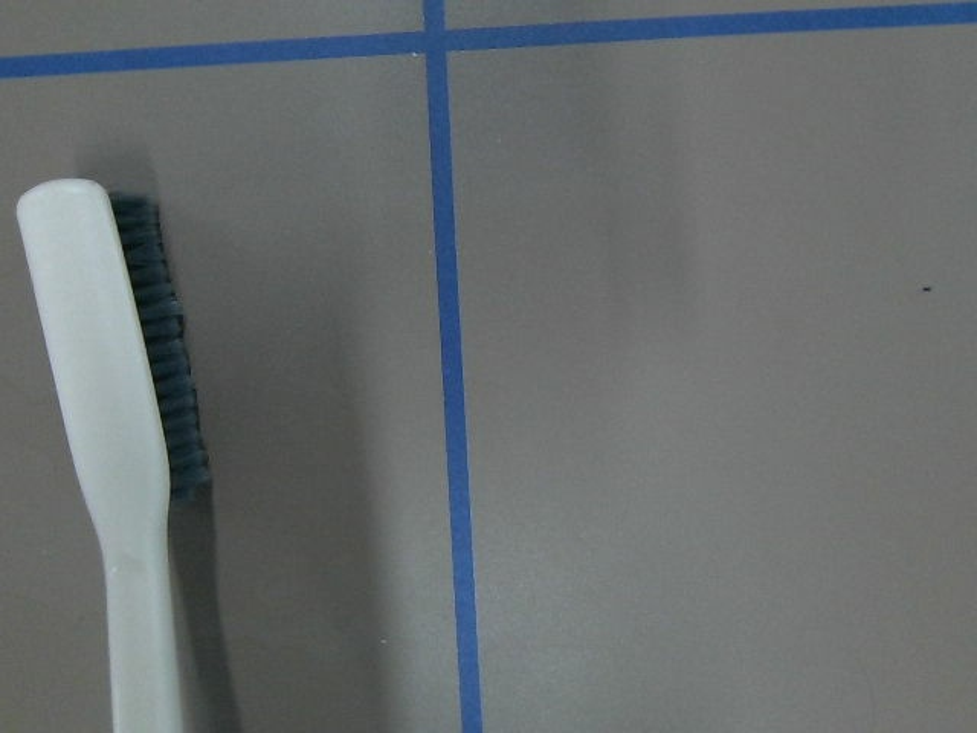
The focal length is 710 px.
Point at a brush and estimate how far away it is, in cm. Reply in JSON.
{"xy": [110, 312], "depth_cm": 29.4}
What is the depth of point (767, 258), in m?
0.338
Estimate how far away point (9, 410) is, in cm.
34.3
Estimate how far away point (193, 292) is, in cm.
34.0
